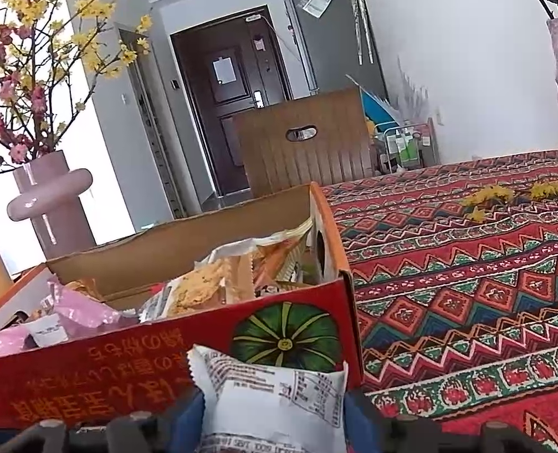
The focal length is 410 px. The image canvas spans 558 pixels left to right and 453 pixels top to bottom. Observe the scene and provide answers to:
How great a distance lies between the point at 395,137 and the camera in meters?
1.873

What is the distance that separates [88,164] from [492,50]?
2.607 meters

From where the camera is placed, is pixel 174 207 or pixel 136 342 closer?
pixel 136 342

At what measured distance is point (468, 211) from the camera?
0.436 m

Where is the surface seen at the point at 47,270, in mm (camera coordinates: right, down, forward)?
(-270, 42, 427)

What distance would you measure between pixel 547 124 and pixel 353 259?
2.745ft

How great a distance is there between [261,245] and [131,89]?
353.9 cm

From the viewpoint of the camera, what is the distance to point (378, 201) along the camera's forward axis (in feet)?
1.813

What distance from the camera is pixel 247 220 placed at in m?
0.415

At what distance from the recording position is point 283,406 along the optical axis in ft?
0.379

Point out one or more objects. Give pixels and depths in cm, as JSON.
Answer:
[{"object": "patterned red tablecloth", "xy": [551, 300], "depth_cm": 23.7}, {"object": "wooden chair", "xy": [307, 145], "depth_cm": 121.7}, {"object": "white snack packet", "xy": [274, 411], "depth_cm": 11.4}]

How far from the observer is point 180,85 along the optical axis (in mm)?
4458

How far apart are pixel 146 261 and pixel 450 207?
0.354m

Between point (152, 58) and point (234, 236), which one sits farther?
point (152, 58)

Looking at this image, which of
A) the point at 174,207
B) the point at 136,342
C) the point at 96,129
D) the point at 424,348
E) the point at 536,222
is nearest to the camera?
the point at 136,342

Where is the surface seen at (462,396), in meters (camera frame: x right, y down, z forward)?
(0.095, 0.084, 0.183)

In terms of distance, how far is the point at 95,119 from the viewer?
2656 mm

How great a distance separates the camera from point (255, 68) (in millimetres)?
4601
